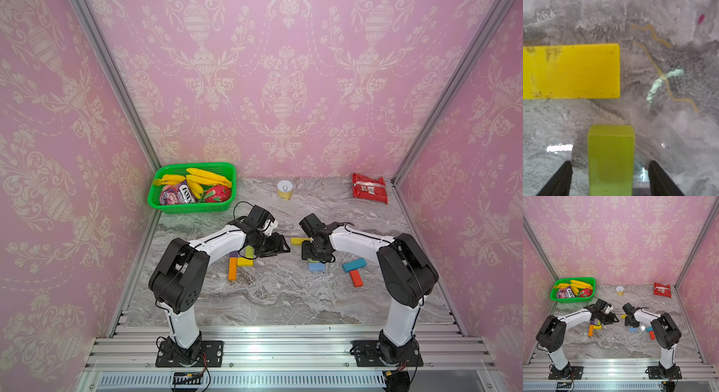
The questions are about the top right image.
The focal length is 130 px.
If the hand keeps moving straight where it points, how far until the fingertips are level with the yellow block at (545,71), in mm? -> 8 mm
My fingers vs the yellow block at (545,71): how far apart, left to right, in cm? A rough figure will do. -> 4 cm to the left
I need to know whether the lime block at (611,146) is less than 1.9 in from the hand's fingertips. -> Yes
